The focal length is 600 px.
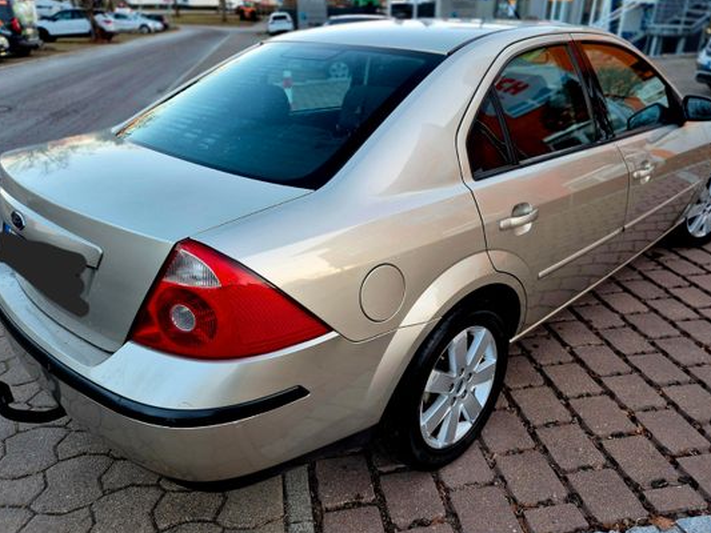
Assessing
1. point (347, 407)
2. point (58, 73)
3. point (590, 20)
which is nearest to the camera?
point (347, 407)

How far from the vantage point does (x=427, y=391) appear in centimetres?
223

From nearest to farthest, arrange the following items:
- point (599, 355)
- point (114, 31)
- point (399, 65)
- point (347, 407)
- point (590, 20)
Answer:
1. point (347, 407)
2. point (399, 65)
3. point (599, 355)
4. point (590, 20)
5. point (114, 31)

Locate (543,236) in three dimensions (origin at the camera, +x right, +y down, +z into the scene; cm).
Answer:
(80, -13, 255)

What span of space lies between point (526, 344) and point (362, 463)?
1315mm

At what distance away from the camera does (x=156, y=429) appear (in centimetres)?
168

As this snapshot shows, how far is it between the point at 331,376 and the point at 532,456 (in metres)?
1.15

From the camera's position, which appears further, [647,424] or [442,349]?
[647,424]

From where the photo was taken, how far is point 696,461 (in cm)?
247

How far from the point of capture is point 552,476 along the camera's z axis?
2.40 meters

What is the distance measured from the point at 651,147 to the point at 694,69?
13255 mm

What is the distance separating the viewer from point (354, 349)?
1.85 meters

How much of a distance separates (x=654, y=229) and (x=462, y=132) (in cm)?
208

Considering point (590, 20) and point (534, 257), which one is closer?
point (534, 257)

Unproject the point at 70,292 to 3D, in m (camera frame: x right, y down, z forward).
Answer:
(-0.91, 0.08, 1.94)

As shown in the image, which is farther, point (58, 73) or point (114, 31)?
point (114, 31)

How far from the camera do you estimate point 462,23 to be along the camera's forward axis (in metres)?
2.88

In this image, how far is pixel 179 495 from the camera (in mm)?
2328

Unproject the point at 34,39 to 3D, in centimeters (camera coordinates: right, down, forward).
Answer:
(-1081, -766, 2022)

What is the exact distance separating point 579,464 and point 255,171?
1737 mm

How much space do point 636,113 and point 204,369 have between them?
9.26 ft

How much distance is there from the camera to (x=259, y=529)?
2.17 metres

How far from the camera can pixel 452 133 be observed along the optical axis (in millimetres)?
2183
